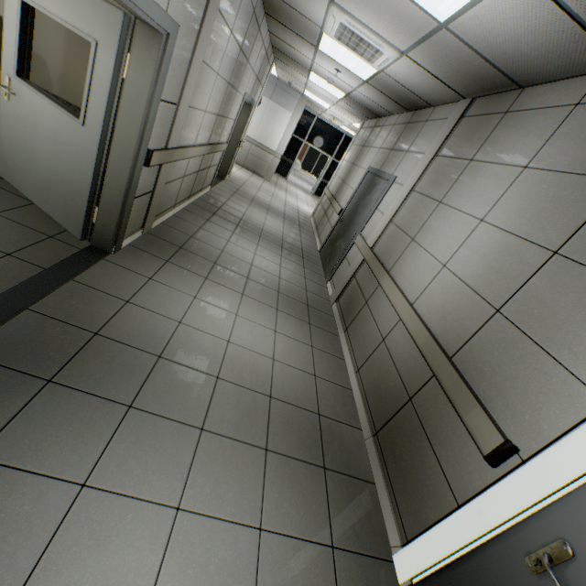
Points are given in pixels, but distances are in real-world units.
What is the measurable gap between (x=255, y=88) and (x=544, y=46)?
21.0 feet

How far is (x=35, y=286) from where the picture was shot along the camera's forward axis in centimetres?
233

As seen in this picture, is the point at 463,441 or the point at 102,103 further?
the point at 102,103

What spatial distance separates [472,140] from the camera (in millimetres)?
3221

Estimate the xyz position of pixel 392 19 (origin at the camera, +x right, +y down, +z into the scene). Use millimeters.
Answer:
(993, -2733, 2930)

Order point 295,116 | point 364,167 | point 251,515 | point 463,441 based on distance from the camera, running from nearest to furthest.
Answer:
point 251,515 → point 463,441 → point 364,167 → point 295,116

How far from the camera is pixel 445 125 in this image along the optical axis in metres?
3.88

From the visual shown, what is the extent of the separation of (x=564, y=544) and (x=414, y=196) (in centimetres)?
359

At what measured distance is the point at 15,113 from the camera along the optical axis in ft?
9.73

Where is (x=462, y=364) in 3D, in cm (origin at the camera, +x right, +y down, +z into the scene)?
(124, 53, 214)

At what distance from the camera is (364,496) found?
2.25m

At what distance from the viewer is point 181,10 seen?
2.41 m

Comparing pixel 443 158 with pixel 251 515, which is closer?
pixel 251 515

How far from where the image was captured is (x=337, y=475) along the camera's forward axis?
7.51ft

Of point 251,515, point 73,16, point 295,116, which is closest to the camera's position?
point 251,515

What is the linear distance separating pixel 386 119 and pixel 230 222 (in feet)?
14.3

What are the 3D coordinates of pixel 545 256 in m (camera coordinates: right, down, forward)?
(1.65, -0.24, 1.92)

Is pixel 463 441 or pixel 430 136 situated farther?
pixel 430 136

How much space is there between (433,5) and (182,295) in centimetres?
344

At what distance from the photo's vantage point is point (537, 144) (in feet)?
7.76

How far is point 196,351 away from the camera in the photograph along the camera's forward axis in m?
2.63

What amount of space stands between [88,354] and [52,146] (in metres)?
2.22

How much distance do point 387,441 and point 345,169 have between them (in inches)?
301
